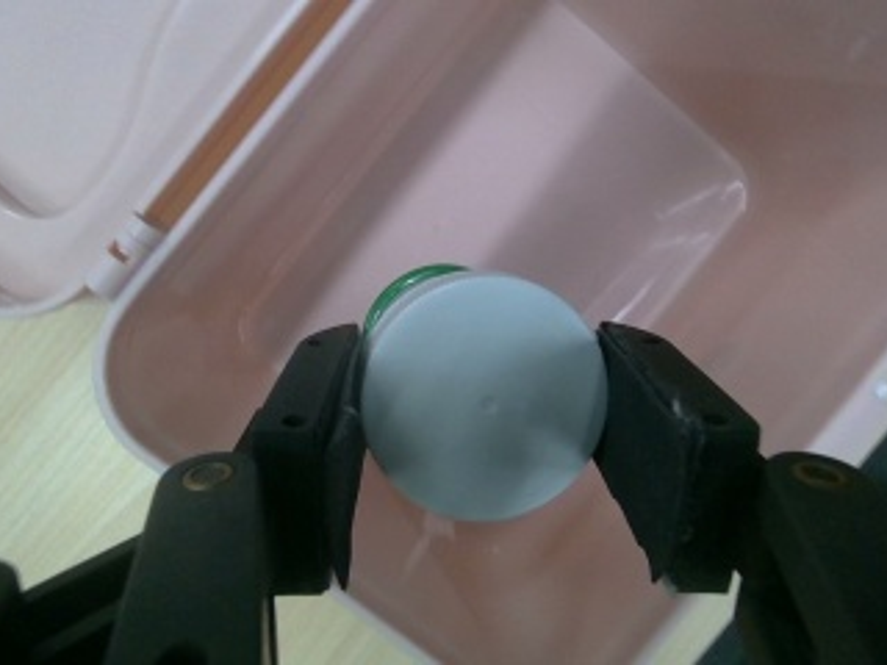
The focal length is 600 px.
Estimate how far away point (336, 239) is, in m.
0.263
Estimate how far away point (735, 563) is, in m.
0.077
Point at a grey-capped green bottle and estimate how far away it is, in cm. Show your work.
Position in the image: (486, 389)
Opposite edges: (476, 518), (492, 272)
Size in pixels = √((492 - 476)² + (518 - 272)²) = 247 px
Real size ≈ 3.9 cm
Distance = focal length · real size / size in pixels = 600 · 3.9 / 247 = 9.5 cm
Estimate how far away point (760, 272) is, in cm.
23.0
